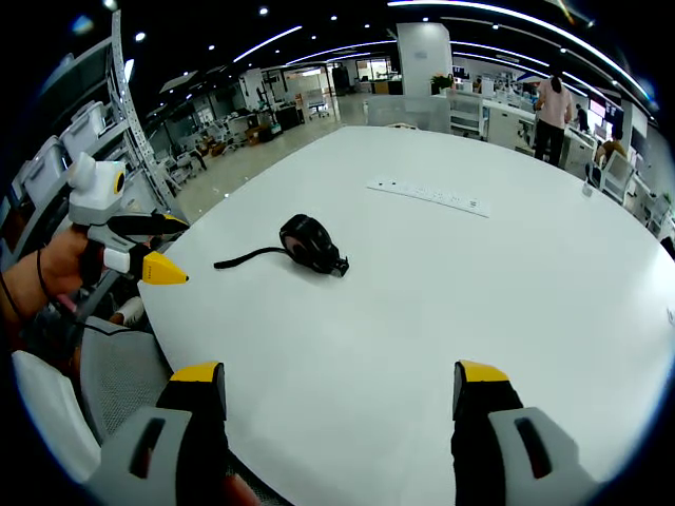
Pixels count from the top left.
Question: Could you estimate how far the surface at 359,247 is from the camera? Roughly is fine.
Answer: 39 cm.

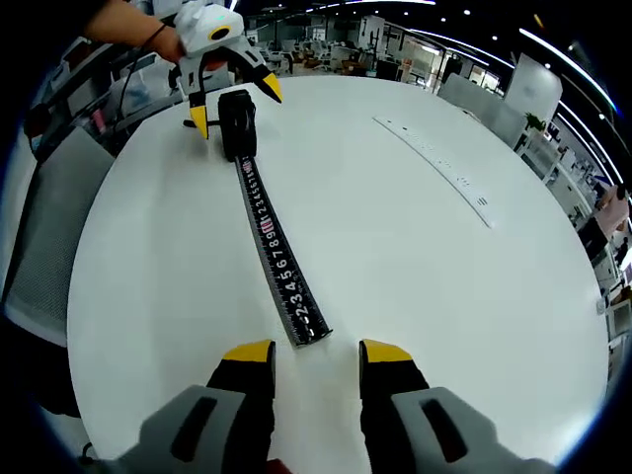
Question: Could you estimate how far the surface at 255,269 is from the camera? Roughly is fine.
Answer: 15 cm.

